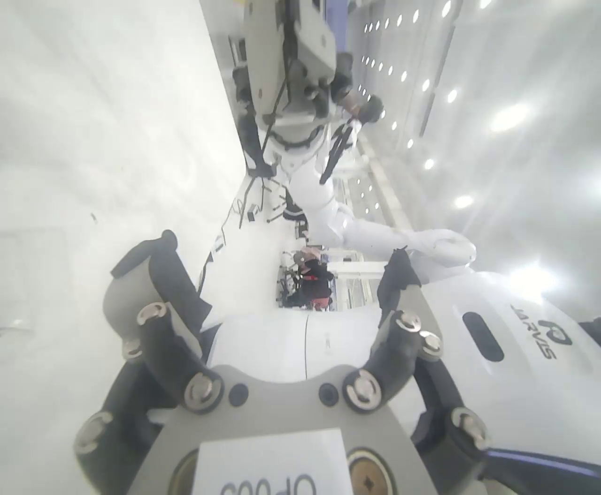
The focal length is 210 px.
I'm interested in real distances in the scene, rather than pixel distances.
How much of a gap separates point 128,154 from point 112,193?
0.062 m

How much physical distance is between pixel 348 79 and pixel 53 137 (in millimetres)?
276

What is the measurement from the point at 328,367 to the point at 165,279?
1.110 ft

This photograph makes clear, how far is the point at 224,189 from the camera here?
1.816 ft

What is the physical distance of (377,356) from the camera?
72 mm

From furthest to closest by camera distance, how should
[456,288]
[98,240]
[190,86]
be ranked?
[190,86], [456,288], [98,240]

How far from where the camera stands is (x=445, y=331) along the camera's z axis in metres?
0.328

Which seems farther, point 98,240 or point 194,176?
point 194,176

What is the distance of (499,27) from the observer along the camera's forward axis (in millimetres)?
3477

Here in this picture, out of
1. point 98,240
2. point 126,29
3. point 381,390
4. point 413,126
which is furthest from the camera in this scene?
point 413,126

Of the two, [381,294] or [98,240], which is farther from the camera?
[98,240]

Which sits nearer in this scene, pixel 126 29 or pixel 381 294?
pixel 381 294

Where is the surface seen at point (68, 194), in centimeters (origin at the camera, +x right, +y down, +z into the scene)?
(-22.5, -5.2, 21.3)

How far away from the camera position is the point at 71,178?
0.711 feet

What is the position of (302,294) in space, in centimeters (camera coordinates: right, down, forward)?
(25.4, 95.1, 405.5)

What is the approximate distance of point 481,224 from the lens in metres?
4.154

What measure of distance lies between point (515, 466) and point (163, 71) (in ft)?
2.444

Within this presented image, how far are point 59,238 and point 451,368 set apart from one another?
498 millimetres

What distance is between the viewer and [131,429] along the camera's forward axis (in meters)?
0.063

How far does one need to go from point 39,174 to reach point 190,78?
14.03 inches

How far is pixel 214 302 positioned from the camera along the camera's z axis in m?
1.788

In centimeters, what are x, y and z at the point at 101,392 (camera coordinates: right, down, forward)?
(-21.4, 16.8, 23.9)

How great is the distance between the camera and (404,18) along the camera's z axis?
472.0 cm
